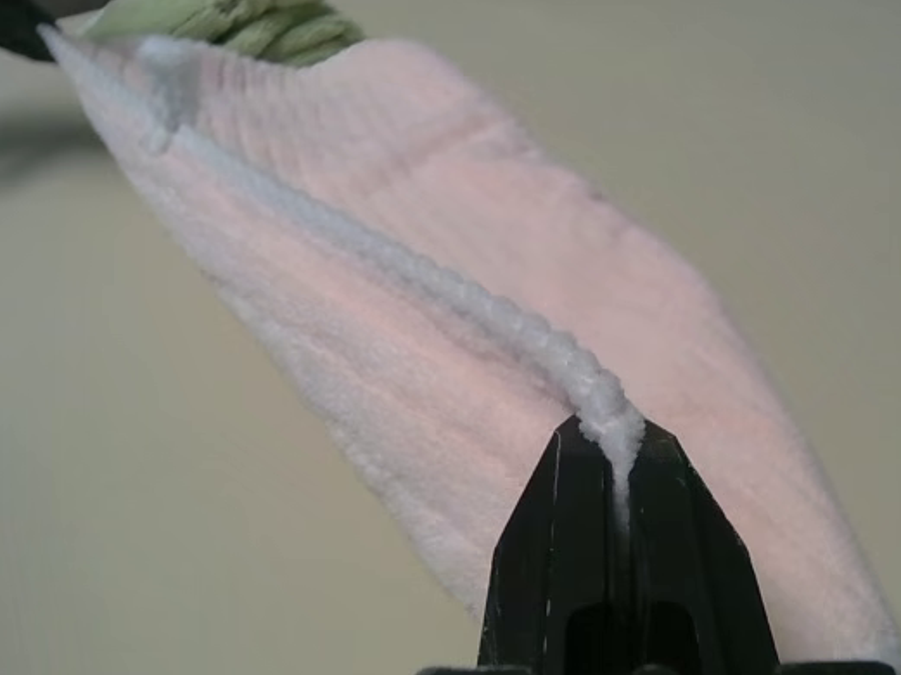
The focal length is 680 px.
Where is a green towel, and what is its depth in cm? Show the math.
Position in the image: (260, 12)
Opposite edges: (99, 15), (341, 15)
Apparent size = 341 − 99 = 242 px
Real size ≈ 16.3 cm
Depth = focal length × real size ÷ apparent size = 680 × 16.3 ÷ 242 = 45.8 cm
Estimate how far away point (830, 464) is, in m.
0.22
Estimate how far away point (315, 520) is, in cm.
21.5
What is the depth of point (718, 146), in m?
0.38
